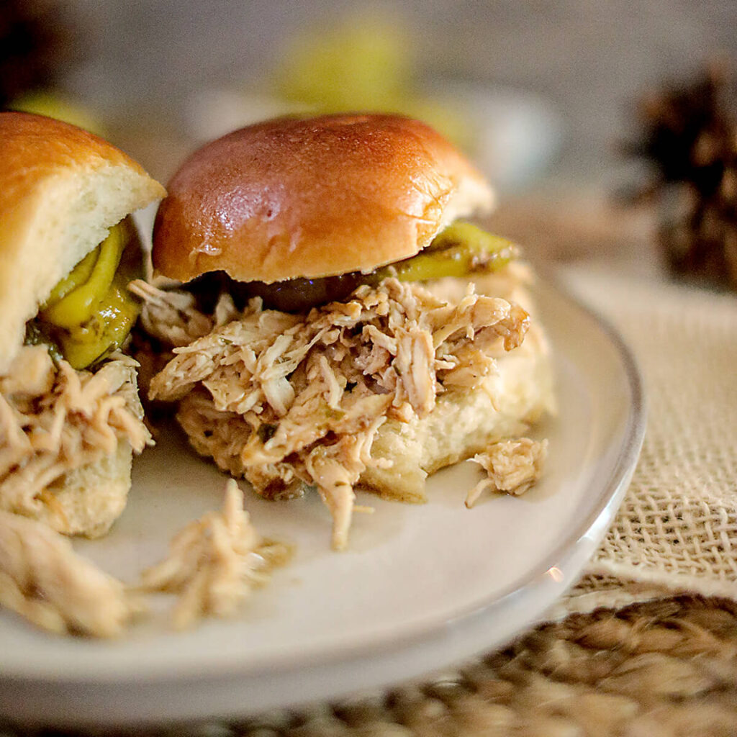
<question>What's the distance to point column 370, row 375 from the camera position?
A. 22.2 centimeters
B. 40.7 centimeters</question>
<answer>A.</answer>
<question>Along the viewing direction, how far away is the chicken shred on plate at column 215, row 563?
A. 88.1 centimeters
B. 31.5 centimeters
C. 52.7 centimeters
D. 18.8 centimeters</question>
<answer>D.</answer>
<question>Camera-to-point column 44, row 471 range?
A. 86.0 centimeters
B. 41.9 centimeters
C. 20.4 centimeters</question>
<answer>C.</answer>
